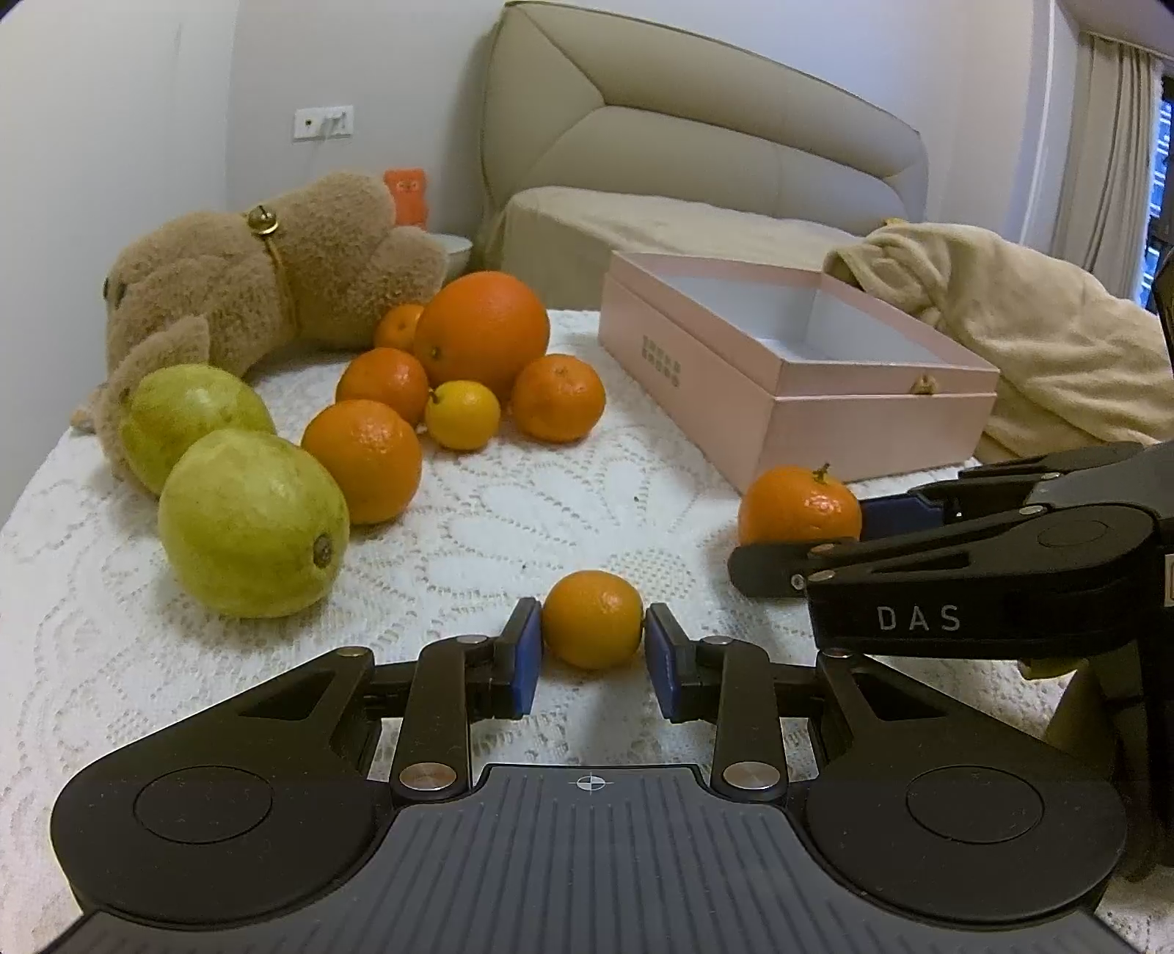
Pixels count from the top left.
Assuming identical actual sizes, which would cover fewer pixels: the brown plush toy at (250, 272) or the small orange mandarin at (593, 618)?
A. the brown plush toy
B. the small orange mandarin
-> A.
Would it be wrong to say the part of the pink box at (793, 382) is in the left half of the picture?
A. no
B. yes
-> B.
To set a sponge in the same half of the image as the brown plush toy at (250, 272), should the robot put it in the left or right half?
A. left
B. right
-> A.
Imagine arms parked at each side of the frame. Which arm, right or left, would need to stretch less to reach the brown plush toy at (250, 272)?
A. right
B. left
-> B.
